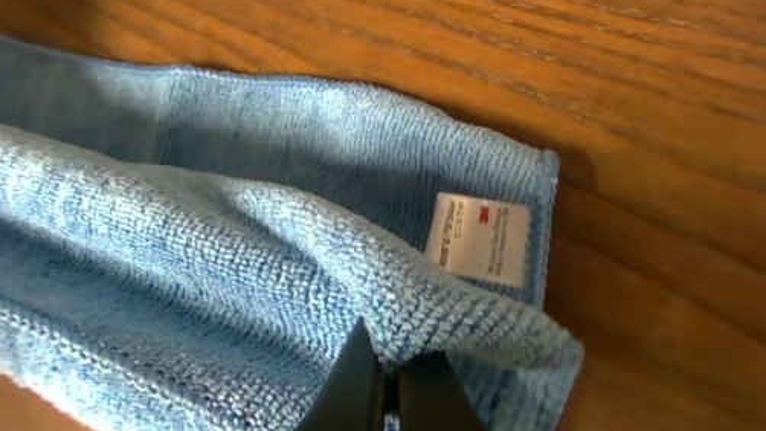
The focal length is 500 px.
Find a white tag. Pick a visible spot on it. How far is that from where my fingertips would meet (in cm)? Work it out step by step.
Where the fingertips would meet: pixel (384, 351), depth ≈ 9.5 cm
White tag: pixel (479, 226), depth ≈ 14.1 cm
Forward = object depth - fingertip depth = 14.1 - 9.5 = 4.6 cm
Right of the fingertips ≈ 2.7 cm
Down from the fingertips ≈ -1.8 cm
Straight-line distance = √(forward² + right² + down²) = √(4.6² + 2.7² + (-1.8)²) = 5.6 cm
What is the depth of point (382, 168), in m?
0.158
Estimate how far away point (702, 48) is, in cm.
13.9
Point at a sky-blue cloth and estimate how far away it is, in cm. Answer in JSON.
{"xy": [168, 214], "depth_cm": 14.4}
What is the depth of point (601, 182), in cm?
14.0
